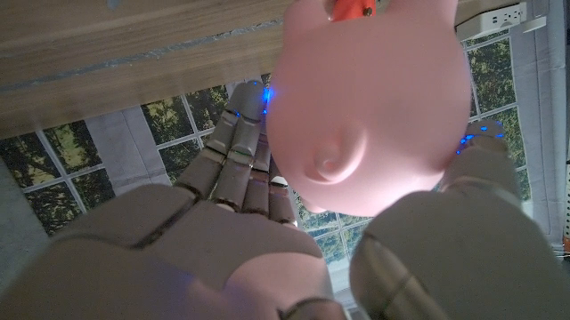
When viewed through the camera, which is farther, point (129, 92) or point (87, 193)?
point (87, 193)

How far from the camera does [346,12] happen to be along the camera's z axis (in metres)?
0.24

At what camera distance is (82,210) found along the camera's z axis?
552 millimetres

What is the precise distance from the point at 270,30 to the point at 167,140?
402 mm

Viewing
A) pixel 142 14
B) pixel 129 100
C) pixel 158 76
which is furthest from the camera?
pixel 129 100

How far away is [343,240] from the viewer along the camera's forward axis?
2.122 feet

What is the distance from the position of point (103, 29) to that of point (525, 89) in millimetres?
1032

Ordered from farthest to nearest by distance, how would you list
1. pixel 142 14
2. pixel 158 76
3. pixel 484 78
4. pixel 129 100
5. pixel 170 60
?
pixel 484 78 → pixel 129 100 → pixel 158 76 → pixel 170 60 → pixel 142 14

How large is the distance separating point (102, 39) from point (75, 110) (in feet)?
1.03

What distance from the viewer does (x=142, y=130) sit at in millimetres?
529

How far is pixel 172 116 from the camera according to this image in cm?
53.3

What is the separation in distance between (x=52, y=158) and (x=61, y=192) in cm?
8.5

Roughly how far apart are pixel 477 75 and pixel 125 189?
1080 millimetres

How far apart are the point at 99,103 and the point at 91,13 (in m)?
0.32

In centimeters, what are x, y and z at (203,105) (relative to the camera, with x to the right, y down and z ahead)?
(-22.8, -15.4, 53.6)

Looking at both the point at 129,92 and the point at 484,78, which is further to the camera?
the point at 484,78

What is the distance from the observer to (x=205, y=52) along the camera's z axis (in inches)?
12.61

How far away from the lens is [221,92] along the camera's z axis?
21.12 inches

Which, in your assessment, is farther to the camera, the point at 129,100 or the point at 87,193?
the point at 87,193

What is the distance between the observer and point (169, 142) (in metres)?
0.54

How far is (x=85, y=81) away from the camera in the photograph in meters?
0.30

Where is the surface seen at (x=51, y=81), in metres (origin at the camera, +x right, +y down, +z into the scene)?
(-0.329, -0.110, 0.277)

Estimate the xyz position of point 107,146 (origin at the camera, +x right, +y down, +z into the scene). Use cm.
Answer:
(-47.9, -5.1, 52.7)
